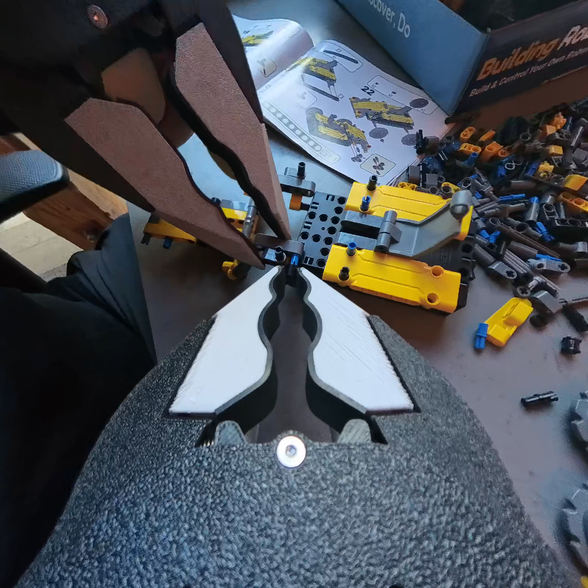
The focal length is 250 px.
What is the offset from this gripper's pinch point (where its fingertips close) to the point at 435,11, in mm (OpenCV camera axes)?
(111, -207, 40)

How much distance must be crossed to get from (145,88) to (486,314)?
223 mm

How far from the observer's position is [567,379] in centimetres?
13.9

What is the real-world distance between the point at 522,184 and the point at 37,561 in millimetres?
280

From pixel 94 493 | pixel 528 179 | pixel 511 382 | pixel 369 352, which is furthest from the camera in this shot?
pixel 528 179

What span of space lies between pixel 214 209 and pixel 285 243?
0.150 ft

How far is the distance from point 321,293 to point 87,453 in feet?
0.680

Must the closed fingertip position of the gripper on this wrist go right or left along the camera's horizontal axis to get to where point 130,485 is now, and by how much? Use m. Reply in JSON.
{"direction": "left", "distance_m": 0.032}

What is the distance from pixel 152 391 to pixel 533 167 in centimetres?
27.8

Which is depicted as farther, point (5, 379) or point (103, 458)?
point (5, 379)

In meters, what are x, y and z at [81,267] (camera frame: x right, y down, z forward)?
(-0.266, -0.033, 0.310)

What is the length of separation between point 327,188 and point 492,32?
142 millimetres

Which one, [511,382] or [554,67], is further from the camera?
[554,67]

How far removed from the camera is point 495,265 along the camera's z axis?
0.524ft

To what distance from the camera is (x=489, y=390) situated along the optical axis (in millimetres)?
141

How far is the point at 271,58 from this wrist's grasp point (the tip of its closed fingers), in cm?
25.8

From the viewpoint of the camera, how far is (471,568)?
0.038 m

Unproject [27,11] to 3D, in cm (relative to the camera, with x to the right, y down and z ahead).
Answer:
(-8.6, -9.1, 7.9)

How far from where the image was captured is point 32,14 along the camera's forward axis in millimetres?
80

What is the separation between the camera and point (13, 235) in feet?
3.803

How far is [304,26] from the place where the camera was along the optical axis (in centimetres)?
29.7

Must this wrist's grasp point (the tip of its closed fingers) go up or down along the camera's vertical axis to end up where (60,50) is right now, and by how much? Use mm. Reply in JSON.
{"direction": "up", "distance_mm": 70}

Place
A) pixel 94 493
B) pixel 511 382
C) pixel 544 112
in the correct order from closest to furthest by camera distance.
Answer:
pixel 94 493 → pixel 511 382 → pixel 544 112

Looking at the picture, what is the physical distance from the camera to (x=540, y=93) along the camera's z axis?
0.720ft

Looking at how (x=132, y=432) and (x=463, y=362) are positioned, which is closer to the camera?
(x=132, y=432)

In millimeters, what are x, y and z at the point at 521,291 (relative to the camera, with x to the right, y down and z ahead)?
(145, -1, 157)

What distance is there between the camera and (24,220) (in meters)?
1.194
